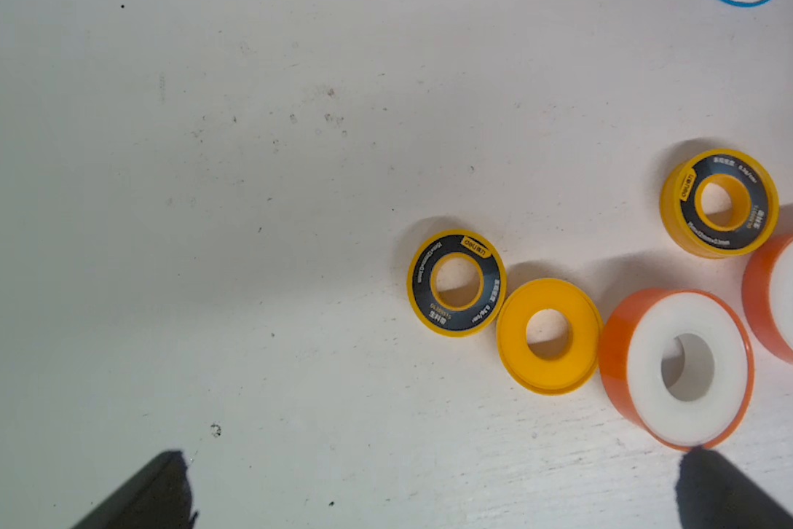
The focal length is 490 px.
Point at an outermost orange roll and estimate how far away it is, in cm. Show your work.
Position in the image: (683, 321)
Opposite edges: (601, 369), (754, 369)
Apparent size = 754 - 601 = 153 px
Actual size ~ 7.6 cm
Distance = focal length * actual size / apparent size = 490 * 7.6 / 153 = 24.3 cm
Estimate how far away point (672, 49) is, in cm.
29.2
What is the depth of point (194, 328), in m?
0.286
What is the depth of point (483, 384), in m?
0.272
